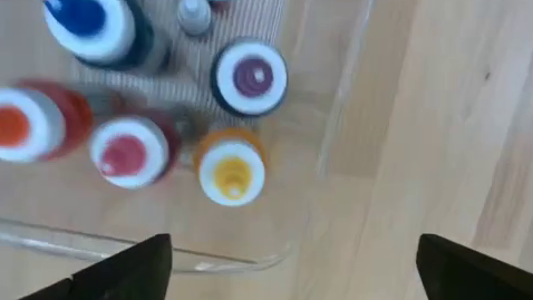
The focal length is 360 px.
how far the yellow-topped bottle at (231, 173) from gripper fingers
I need it in inches. Tell me briefly. The gap is 2.6 inches.
